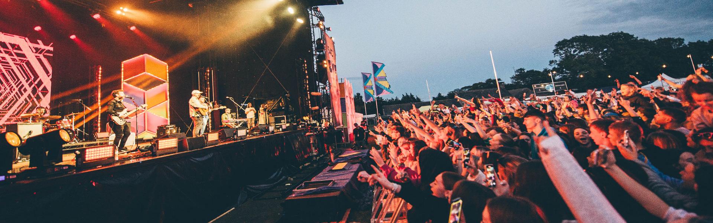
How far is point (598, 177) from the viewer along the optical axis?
1444 millimetres

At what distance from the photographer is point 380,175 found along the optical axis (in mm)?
2400

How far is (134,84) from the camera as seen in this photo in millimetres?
10758

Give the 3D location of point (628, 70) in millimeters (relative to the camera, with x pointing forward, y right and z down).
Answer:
(39219, 39782, -5947)

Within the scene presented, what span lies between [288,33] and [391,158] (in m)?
11.5

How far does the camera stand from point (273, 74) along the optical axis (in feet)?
42.8

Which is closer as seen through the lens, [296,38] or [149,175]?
[149,175]

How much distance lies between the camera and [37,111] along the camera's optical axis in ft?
25.3

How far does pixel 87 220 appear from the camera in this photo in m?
2.90

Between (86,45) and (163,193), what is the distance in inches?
388

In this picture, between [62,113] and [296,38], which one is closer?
[62,113]

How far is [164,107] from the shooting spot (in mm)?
11211

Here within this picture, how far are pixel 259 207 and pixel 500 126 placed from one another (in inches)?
189

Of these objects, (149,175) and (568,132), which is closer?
(568,132)

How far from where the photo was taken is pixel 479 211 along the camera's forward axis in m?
1.58

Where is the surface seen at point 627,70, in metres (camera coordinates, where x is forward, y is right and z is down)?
(39.19, 39.64, -6.00)

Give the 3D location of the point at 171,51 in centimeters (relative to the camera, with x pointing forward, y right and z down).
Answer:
(1159, -800, -258)

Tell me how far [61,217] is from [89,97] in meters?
9.90

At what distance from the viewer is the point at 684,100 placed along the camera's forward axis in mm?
2740

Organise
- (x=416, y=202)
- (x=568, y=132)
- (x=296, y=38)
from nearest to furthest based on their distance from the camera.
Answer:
1. (x=416, y=202)
2. (x=568, y=132)
3. (x=296, y=38)

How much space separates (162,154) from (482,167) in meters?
4.59

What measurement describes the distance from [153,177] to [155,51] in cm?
1006

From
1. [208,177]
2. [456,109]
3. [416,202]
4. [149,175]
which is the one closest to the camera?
[416,202]
